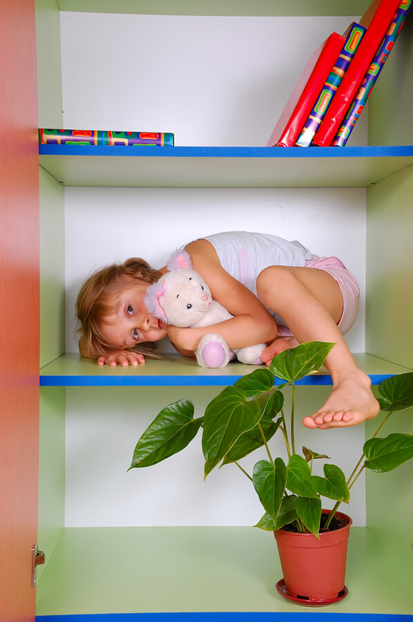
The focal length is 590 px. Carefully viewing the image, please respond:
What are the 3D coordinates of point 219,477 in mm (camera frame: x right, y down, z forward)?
(32, 424, 1499)

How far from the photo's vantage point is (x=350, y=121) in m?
1.13

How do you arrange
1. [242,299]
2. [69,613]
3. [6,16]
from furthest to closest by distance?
[242,299]
[69,613]
[6,16]

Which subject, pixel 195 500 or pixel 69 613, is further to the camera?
pixel 195 500

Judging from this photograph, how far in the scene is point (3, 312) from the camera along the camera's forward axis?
34.0 inches

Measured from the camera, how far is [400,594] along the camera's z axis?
3.72 feet

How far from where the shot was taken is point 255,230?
4.92 ft

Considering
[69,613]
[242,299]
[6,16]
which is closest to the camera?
[6,16]

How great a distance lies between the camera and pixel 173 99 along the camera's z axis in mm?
1467

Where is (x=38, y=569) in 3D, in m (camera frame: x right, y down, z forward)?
(-0.34, 0.52, 1.19)

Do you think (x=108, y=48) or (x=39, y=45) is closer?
(x=39, y=45)

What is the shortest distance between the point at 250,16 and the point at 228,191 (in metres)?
0.43

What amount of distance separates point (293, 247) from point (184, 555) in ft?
2.46

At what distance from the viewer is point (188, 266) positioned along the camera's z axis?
1289 mm

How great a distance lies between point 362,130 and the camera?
4.88 ft

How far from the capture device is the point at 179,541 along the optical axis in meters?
1.40

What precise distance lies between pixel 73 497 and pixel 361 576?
2.34 feet

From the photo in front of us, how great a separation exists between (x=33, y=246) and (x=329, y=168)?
62cm

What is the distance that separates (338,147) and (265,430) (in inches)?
21.2

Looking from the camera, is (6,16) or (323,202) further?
(323,202)

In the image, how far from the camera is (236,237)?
1394 mm

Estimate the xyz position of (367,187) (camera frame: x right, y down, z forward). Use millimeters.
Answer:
(402, -308, 1477)

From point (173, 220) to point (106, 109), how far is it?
12.5 inches
